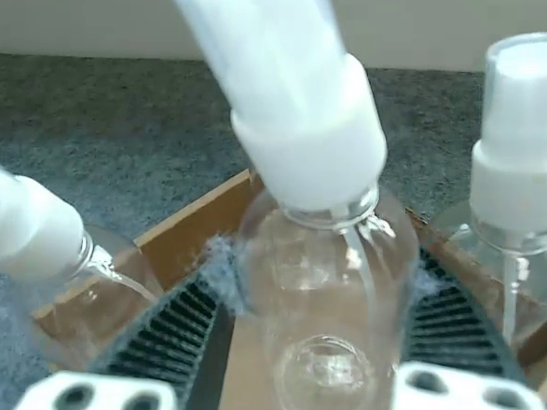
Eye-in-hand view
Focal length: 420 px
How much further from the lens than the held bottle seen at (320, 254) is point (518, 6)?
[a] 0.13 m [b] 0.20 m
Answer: [b] 0.20 m
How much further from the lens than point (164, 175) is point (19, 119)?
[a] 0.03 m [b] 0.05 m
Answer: [b] 0.05 m
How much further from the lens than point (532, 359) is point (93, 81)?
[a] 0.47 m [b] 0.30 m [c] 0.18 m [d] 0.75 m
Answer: [c] 0.18 m
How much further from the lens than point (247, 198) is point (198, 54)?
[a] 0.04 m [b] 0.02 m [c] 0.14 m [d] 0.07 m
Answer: [c] 0.14 m
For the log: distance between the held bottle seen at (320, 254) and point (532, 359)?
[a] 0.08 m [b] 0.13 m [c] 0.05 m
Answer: [b] 0.13 m
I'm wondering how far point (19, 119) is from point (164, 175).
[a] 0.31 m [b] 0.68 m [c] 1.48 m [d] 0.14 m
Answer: [d] 0.14 m
